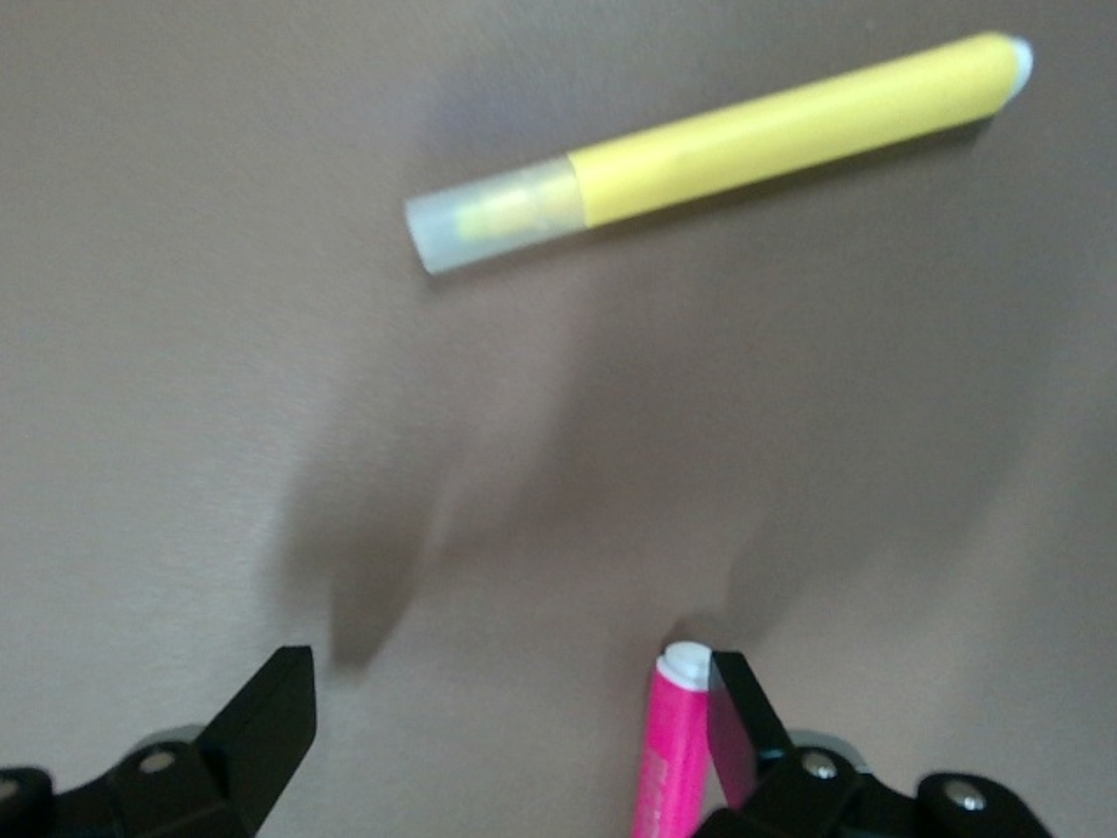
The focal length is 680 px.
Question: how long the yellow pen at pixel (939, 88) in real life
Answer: 13.4 cm.

